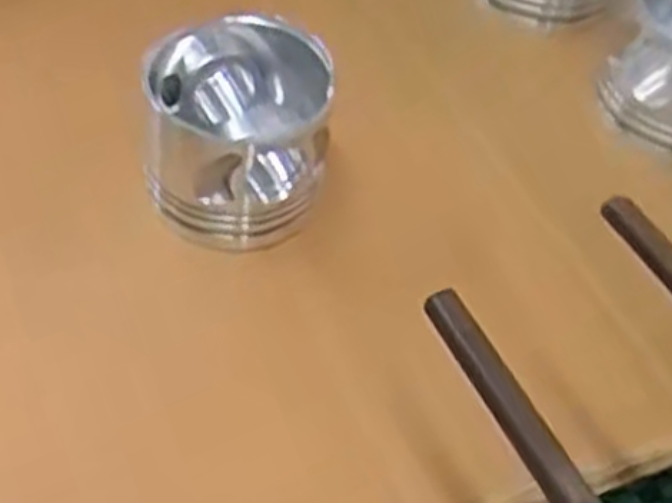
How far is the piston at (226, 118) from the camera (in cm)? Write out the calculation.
Edge pixels: (238, 14), (238, 249)
Actual span: about 11.1 cm
Apparent span = 249 - 14 = 235 px
Focal length: about 1040 px
Distance = focal length * actual span / apparent span = 1040 * 11.1 / 235 = 49.1 cm
